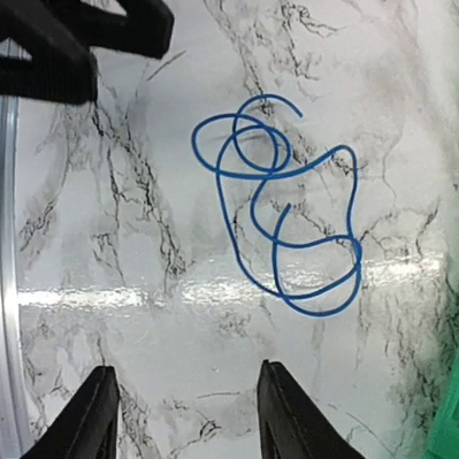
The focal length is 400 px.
<question>Swinging the camera to the right, is the marble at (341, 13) lost from view later or earlier than the middle of the current shot?</question>
<answer>later</answer>
<question>Is the pixel column number of the marble lower than that of the image's centre column?</question>
<answer>no</answer>
<question>Camera's-eye view: which sideways move, right or left, would carry the gripper clear of the blue coil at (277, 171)?</question>
<answer>left</answer>
